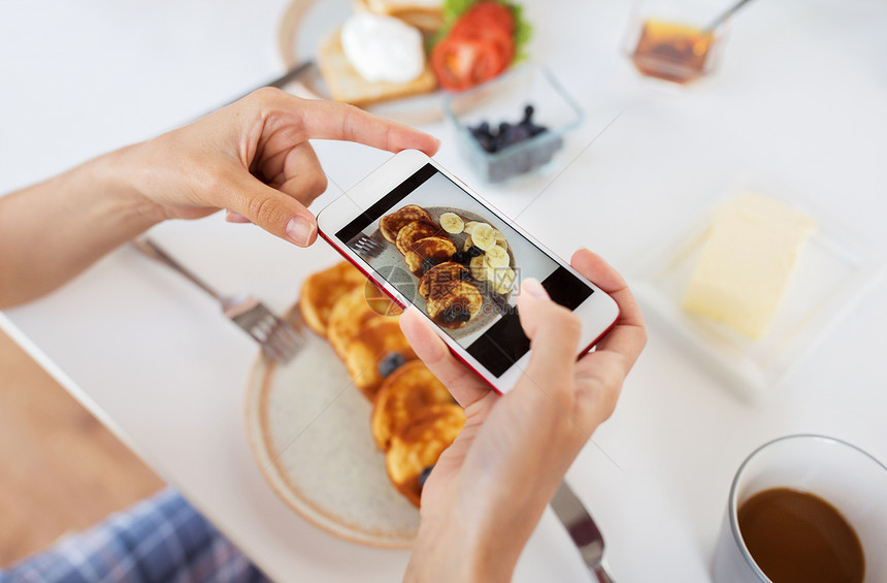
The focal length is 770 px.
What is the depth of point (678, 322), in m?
0.563
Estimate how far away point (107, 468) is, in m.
0.912
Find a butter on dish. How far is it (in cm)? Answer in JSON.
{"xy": [748, 263], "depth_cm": 54.3}
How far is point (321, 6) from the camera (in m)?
0.789
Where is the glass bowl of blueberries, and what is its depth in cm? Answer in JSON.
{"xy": [514, 123], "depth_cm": 66.9}
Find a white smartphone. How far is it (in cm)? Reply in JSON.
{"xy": [456, 263], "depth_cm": 38.9}
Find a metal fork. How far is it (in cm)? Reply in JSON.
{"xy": [240, 310], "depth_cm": 57.8}
